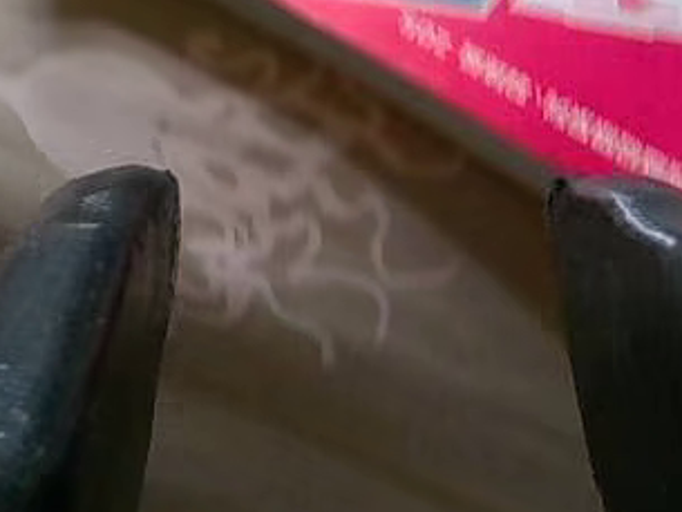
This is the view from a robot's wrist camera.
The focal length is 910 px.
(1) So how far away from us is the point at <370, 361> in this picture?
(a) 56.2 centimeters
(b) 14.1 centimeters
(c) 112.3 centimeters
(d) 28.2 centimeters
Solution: b
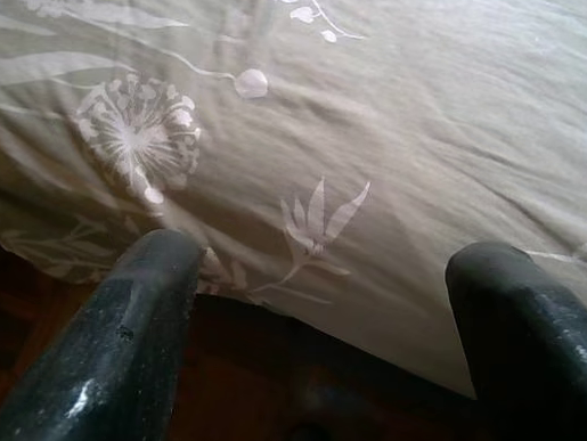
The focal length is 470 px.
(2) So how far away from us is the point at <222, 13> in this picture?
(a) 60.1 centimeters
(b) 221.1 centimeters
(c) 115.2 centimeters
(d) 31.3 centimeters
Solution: d
